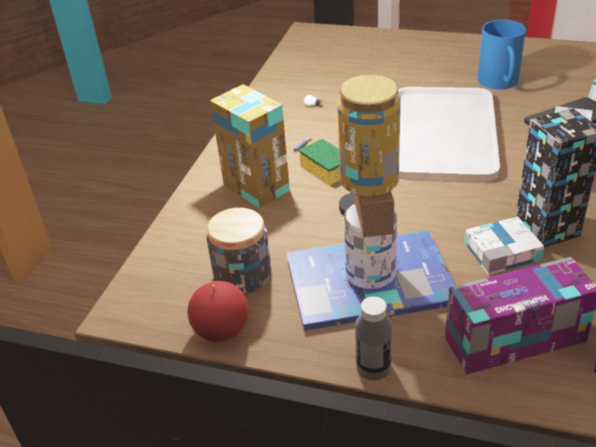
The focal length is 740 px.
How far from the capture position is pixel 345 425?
73.5 centimetres

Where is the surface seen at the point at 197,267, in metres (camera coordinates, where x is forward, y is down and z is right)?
(1.138, 0.068, -0.154)

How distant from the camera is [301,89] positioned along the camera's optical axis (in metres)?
1.55

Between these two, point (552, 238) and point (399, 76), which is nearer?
point (552, 238)

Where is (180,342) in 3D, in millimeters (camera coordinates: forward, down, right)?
(1020, 164, -163)

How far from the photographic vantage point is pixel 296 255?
112.7cm

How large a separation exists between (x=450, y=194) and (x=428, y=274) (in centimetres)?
21.6

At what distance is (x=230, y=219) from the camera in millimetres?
1063

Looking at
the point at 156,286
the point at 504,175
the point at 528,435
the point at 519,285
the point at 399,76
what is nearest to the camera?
the point at 528,435

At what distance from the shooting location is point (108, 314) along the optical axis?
3.517 ft

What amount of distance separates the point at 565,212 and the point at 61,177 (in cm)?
203.7

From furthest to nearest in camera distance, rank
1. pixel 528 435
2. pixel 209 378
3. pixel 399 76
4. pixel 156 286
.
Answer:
1. pixel 399 76
2. pixel 156 286
3. pixel 209 378
4. pixel 528 435

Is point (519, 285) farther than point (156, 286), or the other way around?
point (156, 286)

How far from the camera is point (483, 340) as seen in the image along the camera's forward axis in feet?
2.99

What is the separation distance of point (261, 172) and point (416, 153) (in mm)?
307

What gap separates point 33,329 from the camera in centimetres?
209.8

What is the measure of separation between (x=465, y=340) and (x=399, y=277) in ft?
0.58

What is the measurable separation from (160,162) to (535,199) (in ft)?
6.06

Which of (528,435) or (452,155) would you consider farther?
(452,155)

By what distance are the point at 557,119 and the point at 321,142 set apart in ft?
1.40

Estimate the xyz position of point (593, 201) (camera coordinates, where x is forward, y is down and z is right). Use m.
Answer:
(1.201, -0.036, 0.481)

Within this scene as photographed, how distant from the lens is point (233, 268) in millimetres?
1047

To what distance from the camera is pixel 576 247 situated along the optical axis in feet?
3.67
